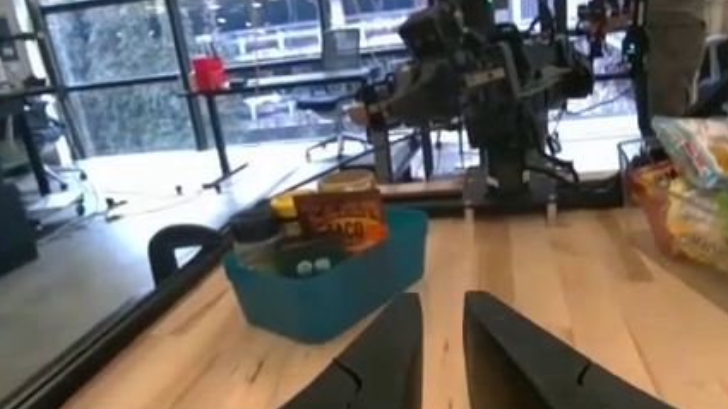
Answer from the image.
Q: how far between the point at (173, 284) and the point at (660, 295)
I need it in feet.
A: 1.6
Q: how far between the point at (619, 84) and the point at (23, 310)
I need it in feet.
A: 9.7
Q: how far between the point at (202, 82) and the point at (237, 279)
I need it in feet.
A: 14.7
Q: Which is at less depth: the point at (173, 284) or the point at (619, 84)?
A: point at (173, 284)
